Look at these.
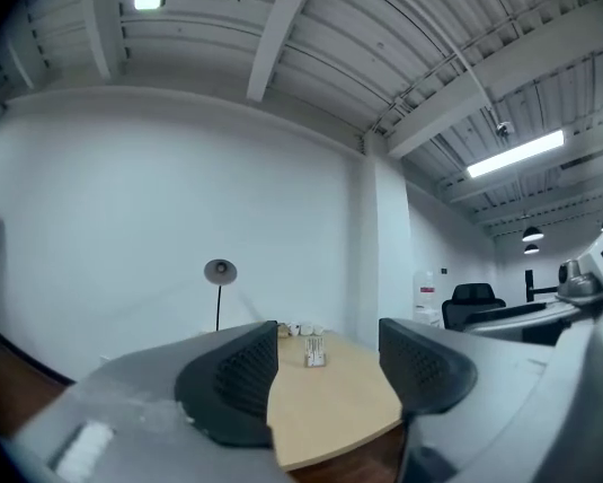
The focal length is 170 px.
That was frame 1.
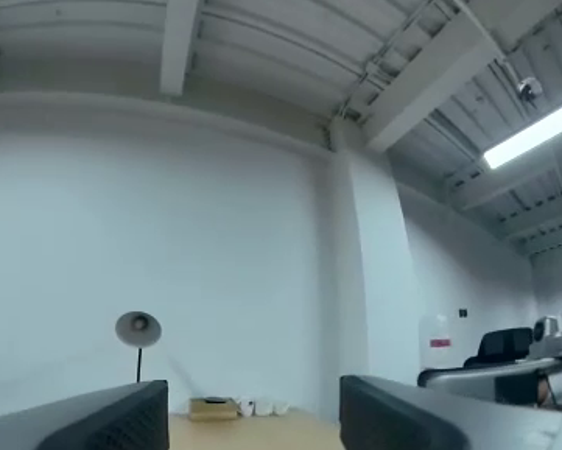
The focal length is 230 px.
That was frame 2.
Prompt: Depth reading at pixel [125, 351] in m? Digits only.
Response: 0.87

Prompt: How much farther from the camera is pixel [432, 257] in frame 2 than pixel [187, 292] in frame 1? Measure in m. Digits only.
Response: 1.16

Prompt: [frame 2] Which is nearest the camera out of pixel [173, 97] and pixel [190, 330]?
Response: pixel [190, 330]

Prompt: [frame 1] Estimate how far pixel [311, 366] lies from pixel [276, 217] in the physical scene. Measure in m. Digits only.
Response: 1.03

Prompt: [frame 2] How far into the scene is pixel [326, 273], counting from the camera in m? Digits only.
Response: 1.55

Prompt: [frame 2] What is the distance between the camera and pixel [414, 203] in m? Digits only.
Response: 2.38

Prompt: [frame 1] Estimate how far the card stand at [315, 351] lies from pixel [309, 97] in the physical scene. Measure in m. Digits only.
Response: 2.15

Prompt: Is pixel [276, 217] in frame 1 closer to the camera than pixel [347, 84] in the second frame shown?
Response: yes

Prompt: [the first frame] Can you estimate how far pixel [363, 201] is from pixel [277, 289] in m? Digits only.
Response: 1.18

